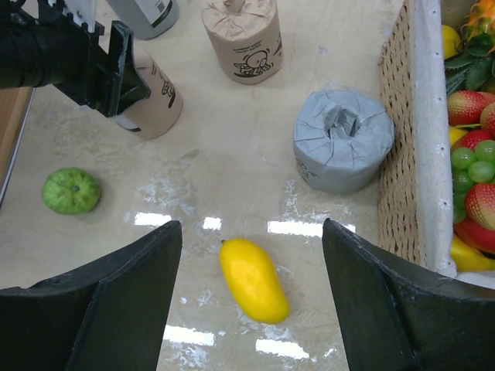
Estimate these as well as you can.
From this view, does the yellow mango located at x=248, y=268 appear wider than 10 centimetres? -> no
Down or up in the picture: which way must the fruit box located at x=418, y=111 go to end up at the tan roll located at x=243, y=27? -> up
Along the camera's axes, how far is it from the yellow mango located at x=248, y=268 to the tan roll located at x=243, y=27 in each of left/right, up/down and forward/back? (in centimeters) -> 0.8 centimetres to the left, 31.2 centimetres up and 2.8 centimetres forward
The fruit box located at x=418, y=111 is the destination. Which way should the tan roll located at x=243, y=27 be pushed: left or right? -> right
